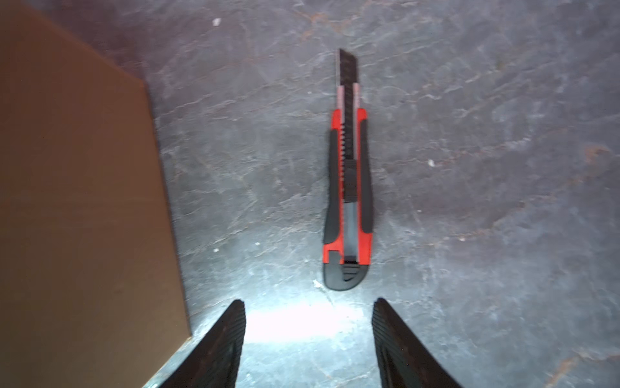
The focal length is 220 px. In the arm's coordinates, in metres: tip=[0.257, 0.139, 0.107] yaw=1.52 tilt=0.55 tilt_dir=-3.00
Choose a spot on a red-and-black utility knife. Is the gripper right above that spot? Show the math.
Red-and-black utility knife: pixel (349, 175)
Spot straight below the gripper: (317, 258)
Gap right in the image ≈ 0.028 m
Gap up in the image ≈ 0.066 m
Image right, in the arm's axes = (cos(yaw), sin(yaw)) = (cos(1.52), sin(1.52)) = (0.051, 0.999)
Image up, in the arm's axes = (-sin(yaw), cos(yaw)) = (-0.999, 0.051)
Move = gap right × image right + gap up × image up = 0.028 × (0.051, 0.999) + 0.066 × (-0.999, 0.051) = (-0.065, 0.031) m
New position = tip + move = (0.257, 0.139) + (-0.065, 0.031) = (0.192, 0.170) m
Distance to move = √((-0.065)² + 0.031²) = 0.072 m
Lined up (within 0.02 m)? 0.072 ≥ 0.02, so no
